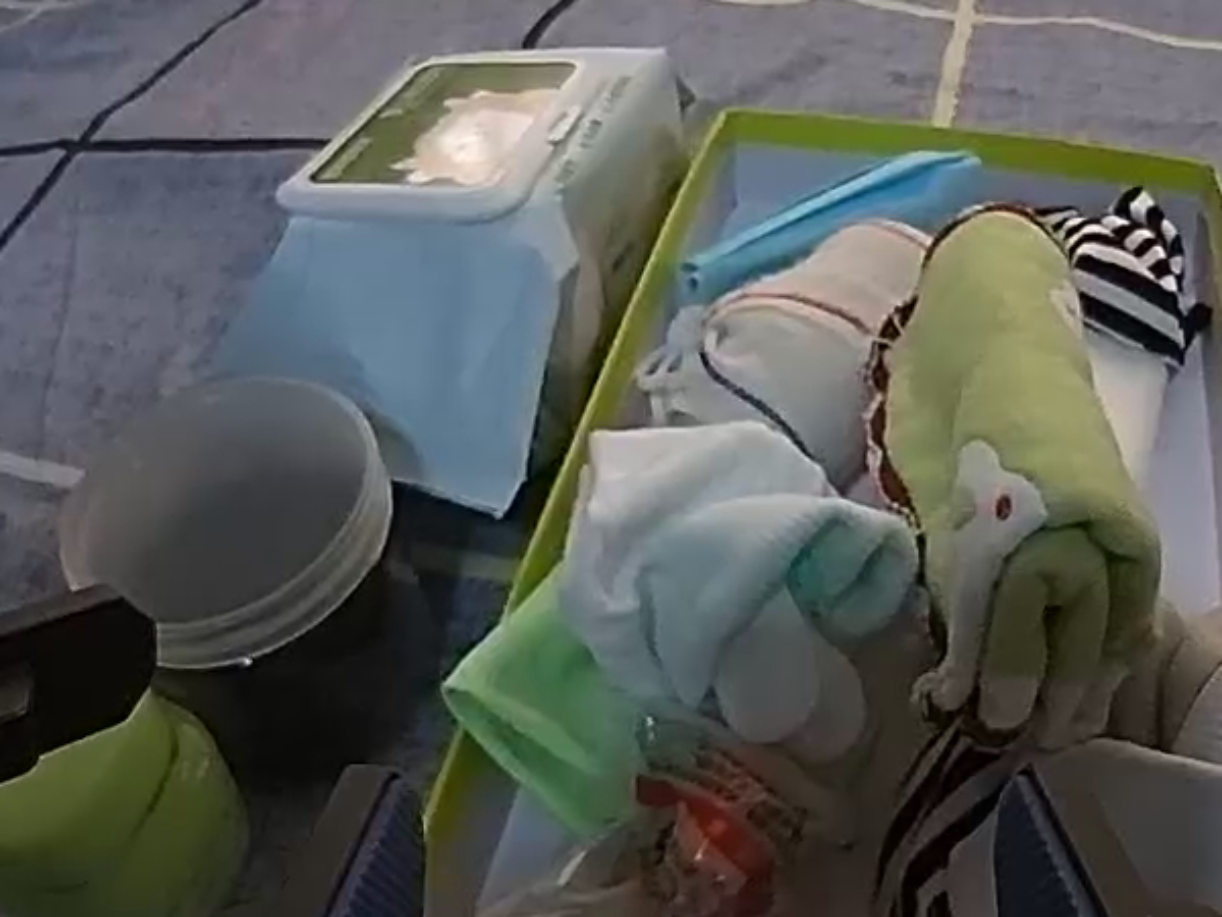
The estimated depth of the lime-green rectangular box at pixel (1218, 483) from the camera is 0.277 m.
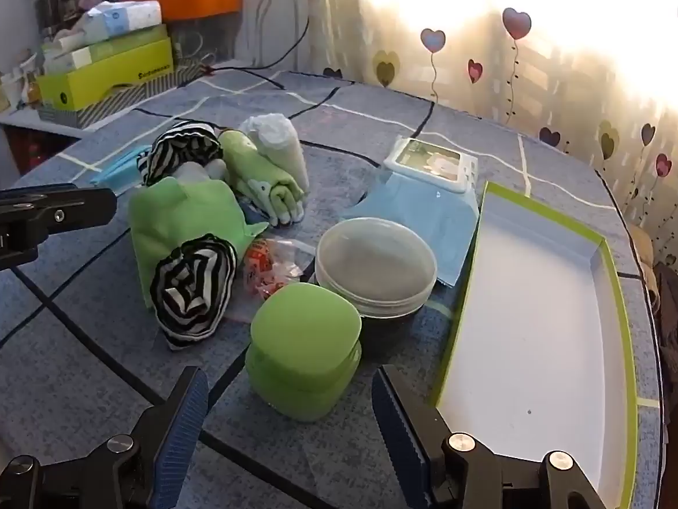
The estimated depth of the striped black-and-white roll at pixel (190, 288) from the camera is 0.217 m.
